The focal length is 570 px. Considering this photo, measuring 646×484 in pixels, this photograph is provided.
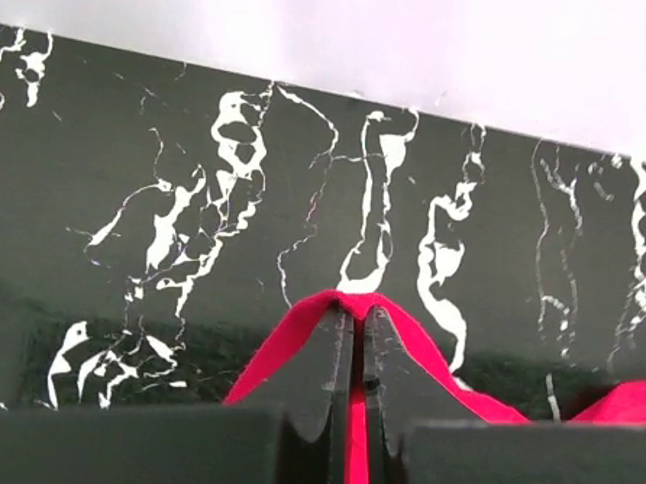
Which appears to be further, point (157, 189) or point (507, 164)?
point (507, 164)

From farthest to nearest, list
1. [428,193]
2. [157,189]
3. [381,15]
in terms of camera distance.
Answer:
[428,193] → [157,189] → [381,15]

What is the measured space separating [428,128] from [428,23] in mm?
67

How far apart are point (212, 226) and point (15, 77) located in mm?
109

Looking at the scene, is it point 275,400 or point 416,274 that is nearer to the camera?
point 275,400

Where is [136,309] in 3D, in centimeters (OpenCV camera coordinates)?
(-7.7, 2.8, 24.1)

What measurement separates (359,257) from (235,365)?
7.5cm

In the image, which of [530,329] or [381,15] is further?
[530,329]

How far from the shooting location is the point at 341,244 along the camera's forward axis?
10.47 inches

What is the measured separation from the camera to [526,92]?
0.27 m

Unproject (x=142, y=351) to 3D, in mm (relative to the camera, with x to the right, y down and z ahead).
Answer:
(-73, 45, 236)

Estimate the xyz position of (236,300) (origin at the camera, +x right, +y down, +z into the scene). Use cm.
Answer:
(-3.7, 2.6, 24.9)

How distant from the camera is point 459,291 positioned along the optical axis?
271mm

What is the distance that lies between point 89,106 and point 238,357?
0.430 feet

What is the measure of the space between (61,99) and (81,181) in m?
0.04

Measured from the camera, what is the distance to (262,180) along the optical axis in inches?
10.55

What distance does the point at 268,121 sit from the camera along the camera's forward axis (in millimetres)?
277

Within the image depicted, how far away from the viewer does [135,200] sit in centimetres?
25.4

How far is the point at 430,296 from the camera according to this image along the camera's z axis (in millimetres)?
267

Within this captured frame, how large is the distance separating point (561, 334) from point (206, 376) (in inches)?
6.77

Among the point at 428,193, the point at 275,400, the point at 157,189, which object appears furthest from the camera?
the point at 428,193

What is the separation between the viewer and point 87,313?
0.24 m

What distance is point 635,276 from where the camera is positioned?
0.29 metres
